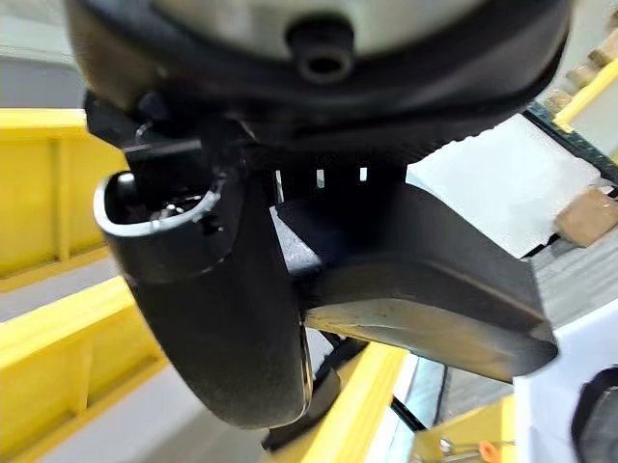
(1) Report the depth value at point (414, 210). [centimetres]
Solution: 9.9 cm, roughly.
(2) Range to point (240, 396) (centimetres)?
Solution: Maybe 7.8 cm.
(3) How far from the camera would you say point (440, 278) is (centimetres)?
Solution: 8.8 cm or so.
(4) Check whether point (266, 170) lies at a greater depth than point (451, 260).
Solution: no
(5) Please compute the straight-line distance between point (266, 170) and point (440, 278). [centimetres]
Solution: It's about 6.1 cm.
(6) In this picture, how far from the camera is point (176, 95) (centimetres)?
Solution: Looks like 5.4 cm.
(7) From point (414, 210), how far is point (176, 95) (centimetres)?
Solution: Roughly 7.7 cm.
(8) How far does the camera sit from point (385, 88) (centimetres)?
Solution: Around 5.2 cm.
